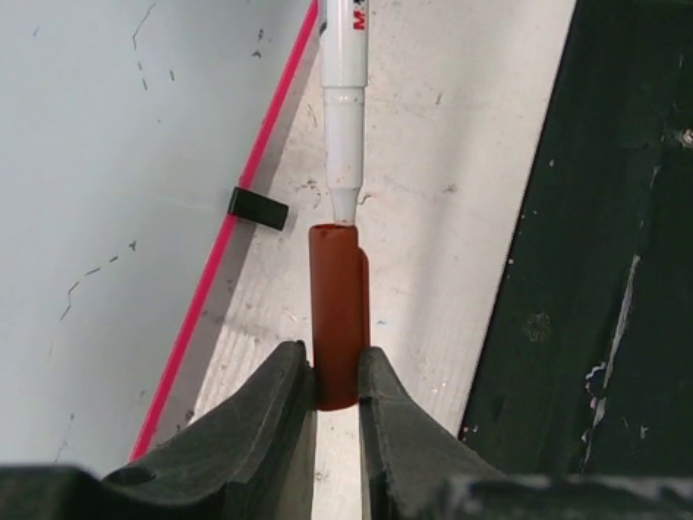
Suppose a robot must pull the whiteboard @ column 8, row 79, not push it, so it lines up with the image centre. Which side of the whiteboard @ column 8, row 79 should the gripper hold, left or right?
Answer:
right
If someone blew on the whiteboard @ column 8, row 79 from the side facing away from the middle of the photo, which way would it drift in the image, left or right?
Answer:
right
